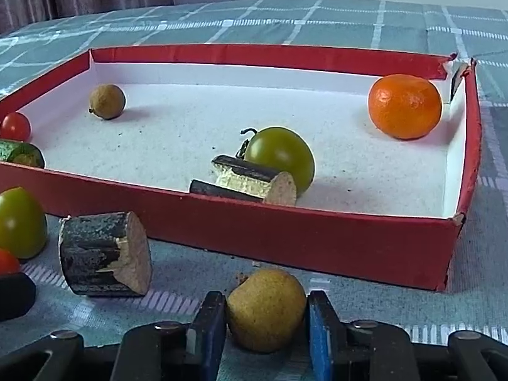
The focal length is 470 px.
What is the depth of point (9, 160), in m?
0.242
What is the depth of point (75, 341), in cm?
8.5
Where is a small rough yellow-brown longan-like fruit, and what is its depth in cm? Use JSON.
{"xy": [265, 317], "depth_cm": 13.0}
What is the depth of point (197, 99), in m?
0.349
